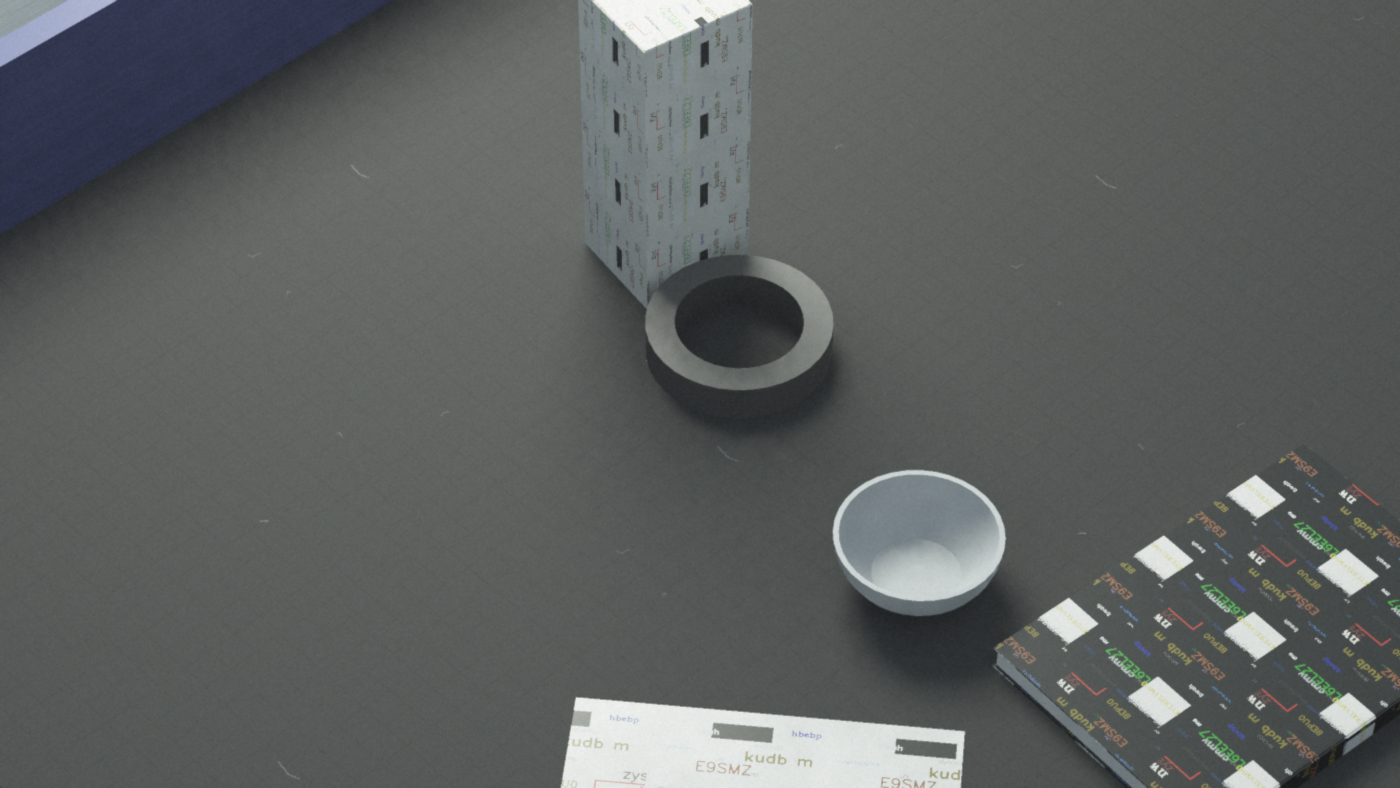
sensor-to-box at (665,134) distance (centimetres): 204
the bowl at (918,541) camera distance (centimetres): 201
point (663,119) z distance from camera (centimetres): 203
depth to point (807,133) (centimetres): 224
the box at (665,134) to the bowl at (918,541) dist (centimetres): 27
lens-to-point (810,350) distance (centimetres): 208
